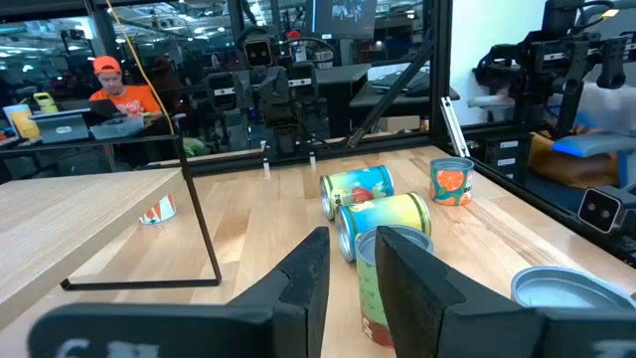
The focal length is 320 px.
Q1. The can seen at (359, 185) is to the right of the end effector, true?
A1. Yes.

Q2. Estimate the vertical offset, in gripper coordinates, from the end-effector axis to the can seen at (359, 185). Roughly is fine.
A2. 11 cm down.

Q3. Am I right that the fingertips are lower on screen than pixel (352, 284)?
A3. No.

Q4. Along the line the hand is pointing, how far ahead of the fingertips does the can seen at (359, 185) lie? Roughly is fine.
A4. 34 cm.

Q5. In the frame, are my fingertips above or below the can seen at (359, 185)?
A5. Below.

